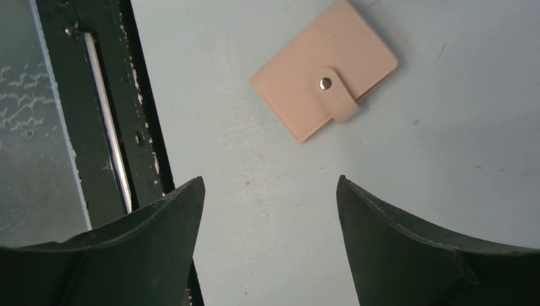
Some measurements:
How much does the wrist need to advance for the fingertips to be even with the card holder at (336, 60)? 4.7 in
With respect to the gripper, is the card holder located on the left or on the right? Right
